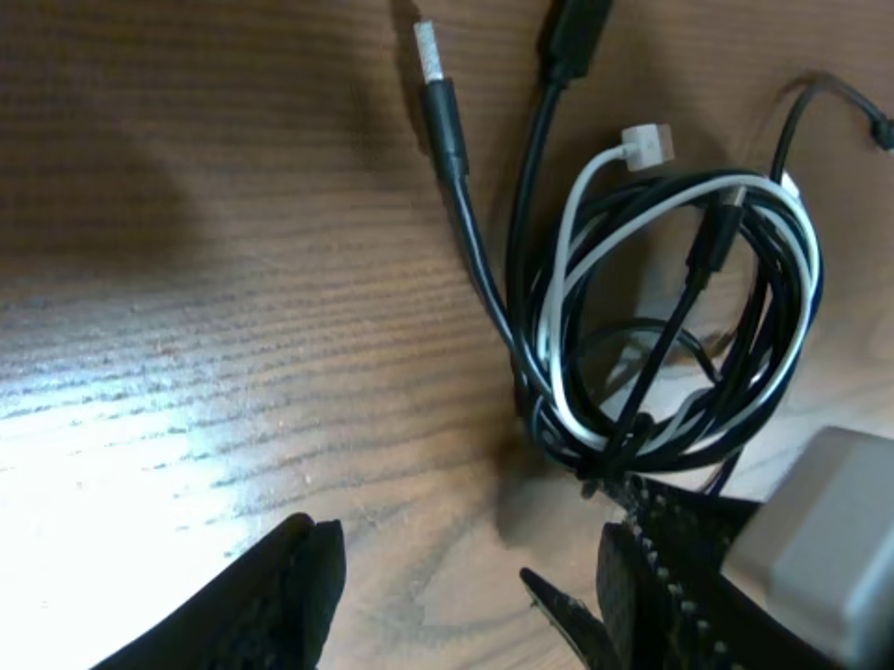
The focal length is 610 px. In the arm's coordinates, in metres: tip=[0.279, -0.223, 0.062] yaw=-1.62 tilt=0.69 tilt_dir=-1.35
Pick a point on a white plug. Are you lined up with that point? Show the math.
White plug: pixel (645, 138)
Where the gripper would land, going straight down: (284, 404)
Error right in the image ≈ 0.121 m
Error up in the image ≈ 0.066 m
Image right, in the arm's axes = (cos(yaw), sin(yaw)) = (cos(-1.62), sin(-1.62)) = (-0.049, -0.999)
Image up, in the arm's axes = (-sin(yaw), cos(yaw)) = (0.999, -0.049)
Move = error right × image right + error up × image up = 0.121 × (-0.049, -0.999) + 0.066 × (0.999, -0.049) = (0.060, -0.124) m
Goal = tip + move = (0.279, -0.223) + (0.060, -0.124) = (0.339, -0.347) m
Length of the move = √(0.060² + (-0.124)²) = 0.138 m
Lined up (within 0.02 m)? 0.138 ≥ 0.02, so no
